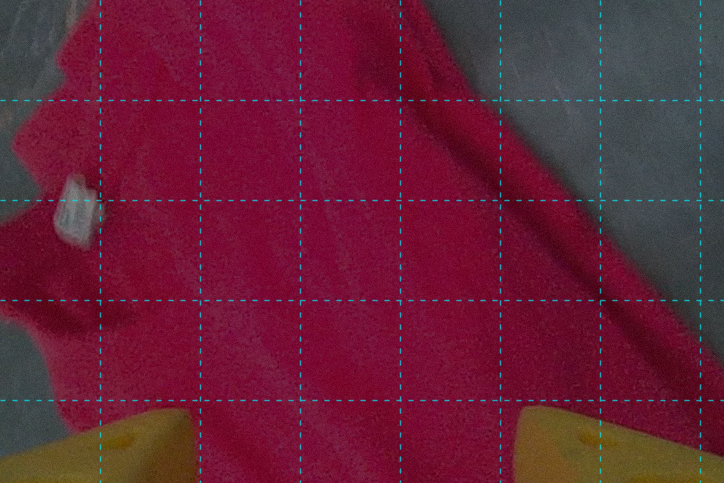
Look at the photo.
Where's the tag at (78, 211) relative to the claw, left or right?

left

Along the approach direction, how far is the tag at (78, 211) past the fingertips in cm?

14.8

